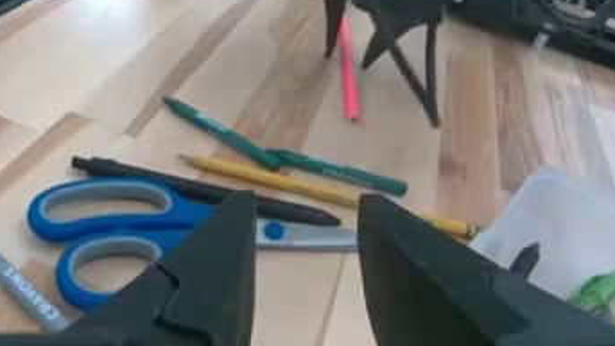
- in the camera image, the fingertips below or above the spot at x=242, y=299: above
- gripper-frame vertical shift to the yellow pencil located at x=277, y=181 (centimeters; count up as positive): -10
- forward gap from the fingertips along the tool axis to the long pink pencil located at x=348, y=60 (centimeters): 37
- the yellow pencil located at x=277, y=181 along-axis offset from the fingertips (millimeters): 202
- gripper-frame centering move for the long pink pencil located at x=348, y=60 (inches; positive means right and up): (3, -3)
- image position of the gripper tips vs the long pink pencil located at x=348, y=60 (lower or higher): lower
